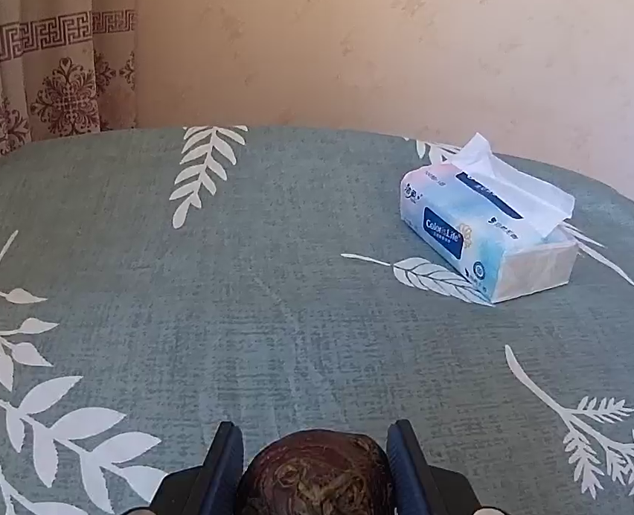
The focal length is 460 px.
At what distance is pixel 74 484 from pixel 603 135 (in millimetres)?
1404

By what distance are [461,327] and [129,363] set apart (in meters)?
0.199

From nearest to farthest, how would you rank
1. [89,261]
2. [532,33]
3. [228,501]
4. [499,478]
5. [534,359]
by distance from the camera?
[228,501]
[499,478]
[534,359]
[89,261]
[532,33]

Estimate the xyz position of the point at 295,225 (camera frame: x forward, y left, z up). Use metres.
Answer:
(0.364, 0.017, 0.026)

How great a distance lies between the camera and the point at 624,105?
1059 millimetres

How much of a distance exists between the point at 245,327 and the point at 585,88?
1209 mm

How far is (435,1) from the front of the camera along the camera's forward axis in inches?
36.73

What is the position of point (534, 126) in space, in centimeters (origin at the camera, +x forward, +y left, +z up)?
(109.5, -57.4, 36.5)

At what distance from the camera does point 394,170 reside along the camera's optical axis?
44.4 centimetres

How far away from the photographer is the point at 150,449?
187 millimetres

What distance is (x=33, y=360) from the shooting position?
21.8cm

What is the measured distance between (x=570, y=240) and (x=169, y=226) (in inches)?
12.15

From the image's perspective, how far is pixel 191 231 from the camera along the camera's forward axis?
344mm

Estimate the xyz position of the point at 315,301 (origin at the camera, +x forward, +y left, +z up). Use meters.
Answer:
(0.286, 0.001, -0.027)

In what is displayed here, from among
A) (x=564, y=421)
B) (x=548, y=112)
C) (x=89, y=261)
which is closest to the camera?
(x=564, y=421)

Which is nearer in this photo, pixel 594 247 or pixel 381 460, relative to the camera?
pixel 381 460

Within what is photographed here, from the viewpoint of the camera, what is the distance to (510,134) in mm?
1103

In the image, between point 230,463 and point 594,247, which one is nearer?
point 230,463

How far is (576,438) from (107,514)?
0.240m

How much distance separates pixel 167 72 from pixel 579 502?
1094 millimetres

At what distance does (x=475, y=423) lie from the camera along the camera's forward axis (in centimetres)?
21.8

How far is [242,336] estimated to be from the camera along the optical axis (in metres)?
0.255

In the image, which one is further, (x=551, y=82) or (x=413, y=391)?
(x=551, y=82)
